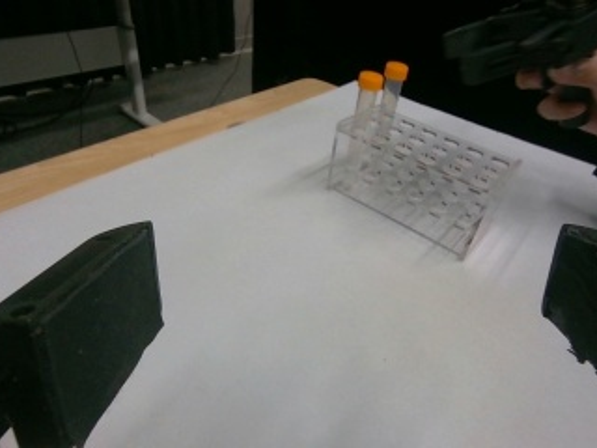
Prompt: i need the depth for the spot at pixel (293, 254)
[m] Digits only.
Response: 0.338

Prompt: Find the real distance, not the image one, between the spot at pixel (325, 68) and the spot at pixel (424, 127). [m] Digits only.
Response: 1.156

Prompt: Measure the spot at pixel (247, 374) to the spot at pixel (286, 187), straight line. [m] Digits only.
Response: 0.212

